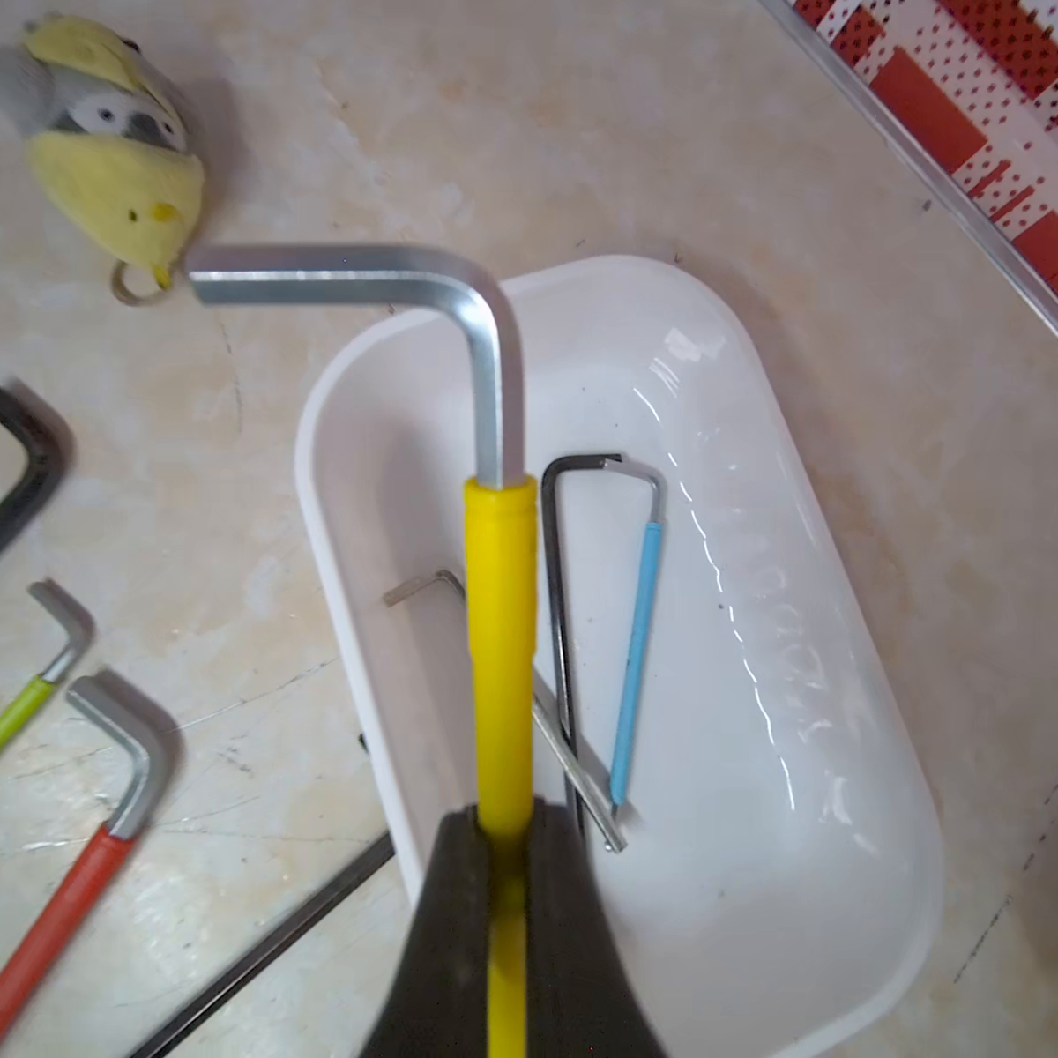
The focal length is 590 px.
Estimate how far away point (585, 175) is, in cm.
29.7
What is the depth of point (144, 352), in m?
0.26
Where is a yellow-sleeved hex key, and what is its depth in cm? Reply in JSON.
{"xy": [500, 595], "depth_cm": 7.5}
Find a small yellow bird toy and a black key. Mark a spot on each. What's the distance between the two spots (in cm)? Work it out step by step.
Small yellow bird toy: pixel (115, 173), depth ≈ 22.3 cm
Black key: pixel (555, 595), depth ≈ 25.6 cm
Gap in the image plane ≈ 22.7 cm
Depth gap = 25.6 - 22.3 = 3.3 cm
Total distance = sqrt(gap in the image plane^2 + depth gap^2) = sqrt(22.7^2 + 3.3^2) = 22.9 cm
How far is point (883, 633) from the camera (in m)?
0.27
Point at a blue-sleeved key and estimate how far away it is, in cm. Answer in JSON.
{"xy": [638, 642], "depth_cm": 25.6}
